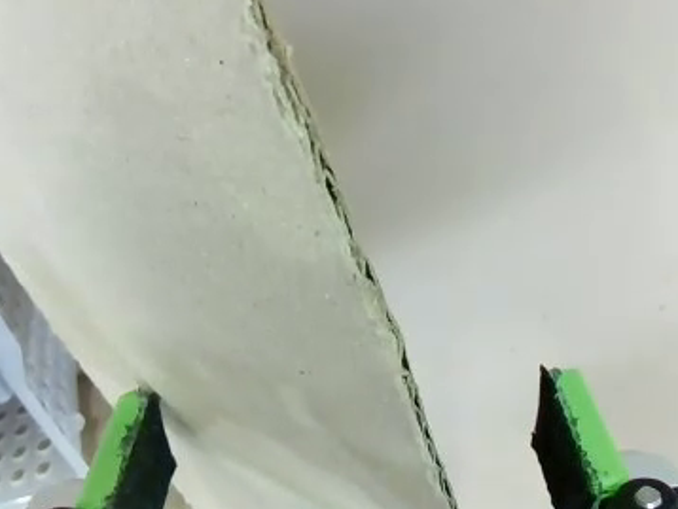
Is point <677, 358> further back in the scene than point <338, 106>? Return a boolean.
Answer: true
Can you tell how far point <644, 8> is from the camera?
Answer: roughly 26.8 centimeters
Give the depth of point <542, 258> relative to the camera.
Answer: roughly 32.8 centimeters
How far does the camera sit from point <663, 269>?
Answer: roughly 35.3 centimeters
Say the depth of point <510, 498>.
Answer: roughly 43.6 centimeters
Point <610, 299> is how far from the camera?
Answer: roughly 35.5 centimeters
